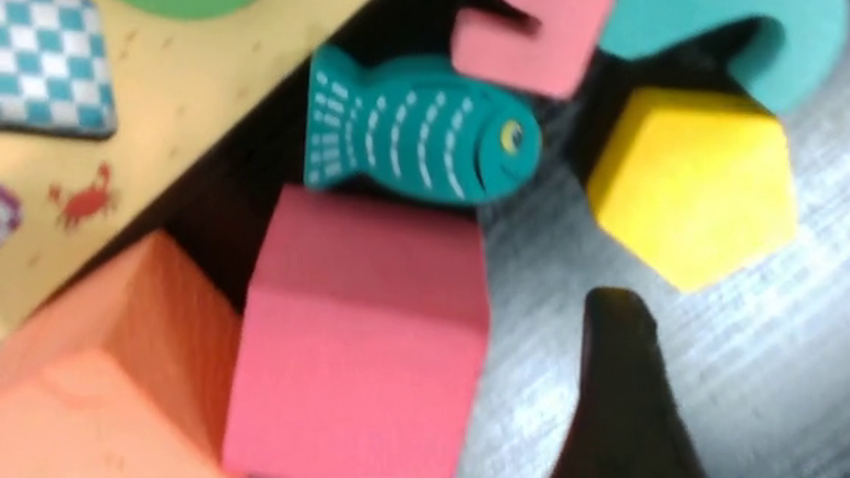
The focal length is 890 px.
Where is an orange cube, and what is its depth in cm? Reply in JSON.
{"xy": [90, 390], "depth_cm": 13.6}
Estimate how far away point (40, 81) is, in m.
0.151
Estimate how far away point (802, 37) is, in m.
0.146
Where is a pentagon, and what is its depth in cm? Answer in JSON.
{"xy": [691, 187], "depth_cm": 15.3}
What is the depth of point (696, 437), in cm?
18.6
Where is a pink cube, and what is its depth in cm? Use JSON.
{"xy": [359, 339], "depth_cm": 13.4}
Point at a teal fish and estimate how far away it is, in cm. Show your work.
Position in the image: (418, 130)
Edges: (307, 117), (540, 139)
Size in the image = √((540 - 307)² + (139 - 117)²) = 234 px
True size ≈ 3.9 cm
Distance from the camera = focal length × true size / size in the image = 890 × 3.9 / 234 = 14.8 cm
